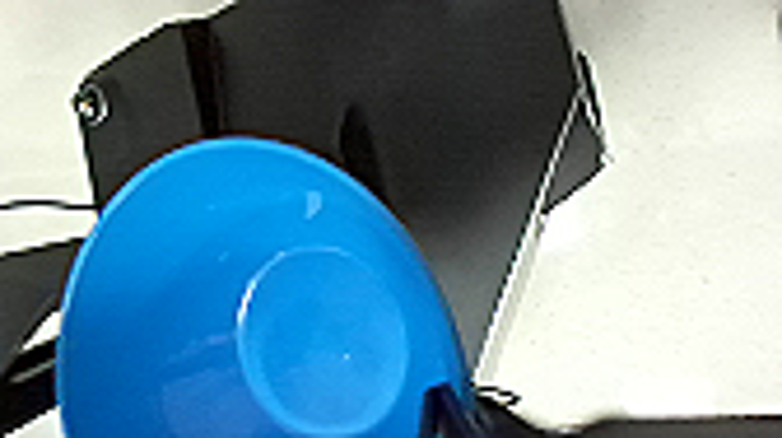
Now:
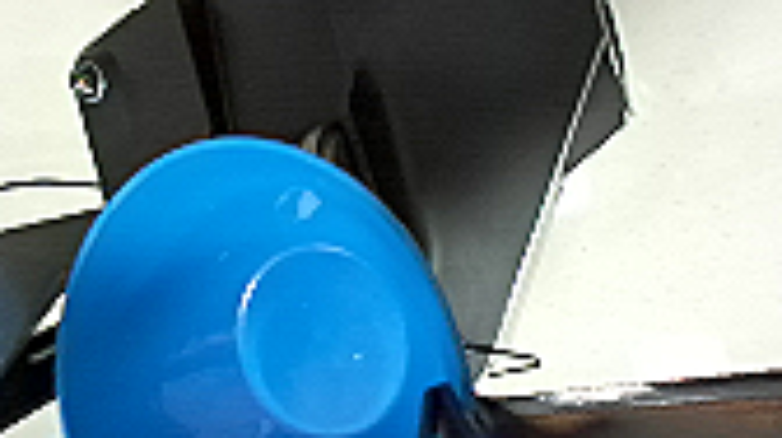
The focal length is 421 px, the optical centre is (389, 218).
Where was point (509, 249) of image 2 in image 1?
[488, 284]
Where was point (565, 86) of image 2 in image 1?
[543, 131]
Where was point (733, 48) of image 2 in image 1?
[708, 100]
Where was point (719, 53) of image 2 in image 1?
[695, 104]
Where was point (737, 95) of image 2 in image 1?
[713, 144]
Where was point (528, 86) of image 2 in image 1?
[509, 129]
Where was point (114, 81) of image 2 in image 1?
[114, 105]
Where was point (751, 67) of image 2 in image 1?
[726, 119]
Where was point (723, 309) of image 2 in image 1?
[703, 352]
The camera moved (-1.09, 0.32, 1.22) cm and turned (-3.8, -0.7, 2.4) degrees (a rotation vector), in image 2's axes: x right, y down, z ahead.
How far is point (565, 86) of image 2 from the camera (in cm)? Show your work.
In image 1: (543, 131)
Lens distortion: small
Corrected for the turn = (543, 131) rotated by (3.8, 0.7, -2.4) degrees = (547, 94)
Disparity in x = 547 - 565 = -18 px
Pixels from centre = 547 - 389 = 158 px
Depth = (focal length * move right - pixels from centre * move ahead) / disparity = (421 * (-1.09) - 158 * 1.22) / (-18) = (-458.89 - 192.76) / (-18) = -651.65 / (-18) = 36.2 cm
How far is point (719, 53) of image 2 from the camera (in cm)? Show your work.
In image 1: (695, 104)
Lens distortion: small
Corrected for the turn = (695, 104) rotated by (3.8, 0.7, -2.4) degrees = (704, 59)
Disparity in x = 704 - 719 = -15 px
Pixels from centre = 704 - 389 = 315 px
Depth = (focal length * move right - pixels from centre * move ahead) / disparity = (421 * (-1.09) - 315 * 1.22) / (-15) = (-458.89 - 384.3) / (-15) = -843.19 / (-15) = 56.2 cm
